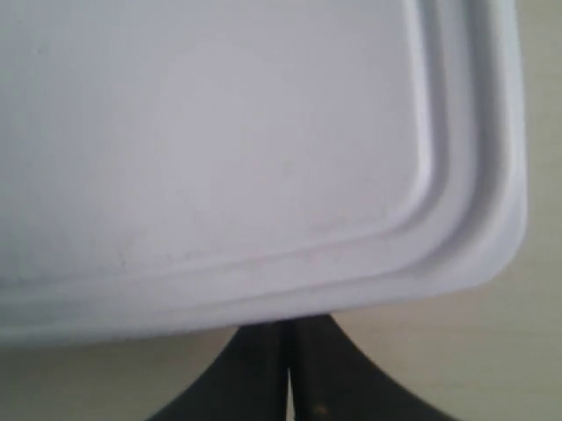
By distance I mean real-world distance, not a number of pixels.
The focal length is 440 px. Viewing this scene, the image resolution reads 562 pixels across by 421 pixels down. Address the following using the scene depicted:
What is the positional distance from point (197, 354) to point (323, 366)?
0.327 feet

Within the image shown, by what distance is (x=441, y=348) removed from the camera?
0.141m

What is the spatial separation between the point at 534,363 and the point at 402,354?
38 mm

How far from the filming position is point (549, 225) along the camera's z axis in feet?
0.421

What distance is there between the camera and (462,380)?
140 mm

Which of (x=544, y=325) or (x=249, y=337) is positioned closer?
(x=249, y=337)

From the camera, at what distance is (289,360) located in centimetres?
10.6

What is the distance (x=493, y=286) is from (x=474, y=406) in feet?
0.128

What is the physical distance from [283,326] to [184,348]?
3.22 inches

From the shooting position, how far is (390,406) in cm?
6.5

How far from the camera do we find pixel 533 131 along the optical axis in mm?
127

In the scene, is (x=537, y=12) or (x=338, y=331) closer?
(x=338, y=331)

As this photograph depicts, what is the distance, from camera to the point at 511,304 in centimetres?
13.4

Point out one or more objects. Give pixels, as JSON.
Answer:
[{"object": "container", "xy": [220, 149]}]

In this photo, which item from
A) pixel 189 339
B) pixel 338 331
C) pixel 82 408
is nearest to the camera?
pixel 338 331

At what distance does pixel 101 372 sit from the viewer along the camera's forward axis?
181 millimetres

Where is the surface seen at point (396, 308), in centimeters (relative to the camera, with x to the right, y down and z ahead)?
(3.8, 3.2, 14.4)

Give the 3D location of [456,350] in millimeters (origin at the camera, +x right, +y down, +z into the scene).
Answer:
(55, 44, 140)
